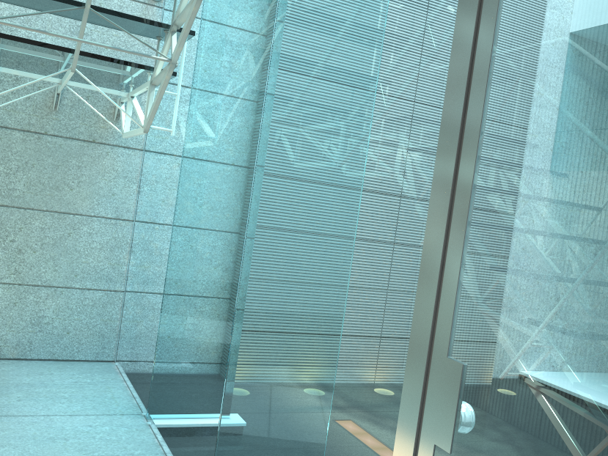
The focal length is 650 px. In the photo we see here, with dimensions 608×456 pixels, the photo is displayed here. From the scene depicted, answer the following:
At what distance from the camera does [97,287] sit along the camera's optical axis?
3.65m

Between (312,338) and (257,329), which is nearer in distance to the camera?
(312,338)

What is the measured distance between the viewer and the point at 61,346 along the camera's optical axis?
3.60 m

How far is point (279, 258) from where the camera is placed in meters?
1.73

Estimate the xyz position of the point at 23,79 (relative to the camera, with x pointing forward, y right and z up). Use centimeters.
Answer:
(341, -145, 77)

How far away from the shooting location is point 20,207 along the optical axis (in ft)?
11.4

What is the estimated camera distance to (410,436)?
110cm

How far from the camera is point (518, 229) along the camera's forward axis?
932 mm

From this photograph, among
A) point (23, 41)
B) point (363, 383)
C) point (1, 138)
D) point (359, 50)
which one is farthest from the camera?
point (1, 138)

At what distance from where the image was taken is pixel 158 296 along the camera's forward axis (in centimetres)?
294

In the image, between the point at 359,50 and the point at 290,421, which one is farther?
the point at 290,421

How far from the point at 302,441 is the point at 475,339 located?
2.12 feet

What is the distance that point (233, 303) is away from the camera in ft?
6.62

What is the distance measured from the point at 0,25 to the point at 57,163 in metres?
0.74

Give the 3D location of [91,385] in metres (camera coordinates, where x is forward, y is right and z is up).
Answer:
(3.25, -1.05, -0.78)

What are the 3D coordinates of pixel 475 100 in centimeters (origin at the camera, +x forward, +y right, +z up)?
(105, 28, 21)

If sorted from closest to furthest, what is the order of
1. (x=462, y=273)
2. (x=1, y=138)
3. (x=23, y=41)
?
1. (x=462, y=273)
2. (x=23, y=41)
3. (x=1, y=138)

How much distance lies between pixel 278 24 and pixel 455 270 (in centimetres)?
117

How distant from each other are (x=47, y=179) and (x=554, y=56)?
311 cm

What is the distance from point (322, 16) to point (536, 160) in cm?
91

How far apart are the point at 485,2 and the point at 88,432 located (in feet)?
7.53

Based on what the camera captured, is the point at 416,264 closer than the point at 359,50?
Yes

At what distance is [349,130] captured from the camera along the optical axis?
1.45m
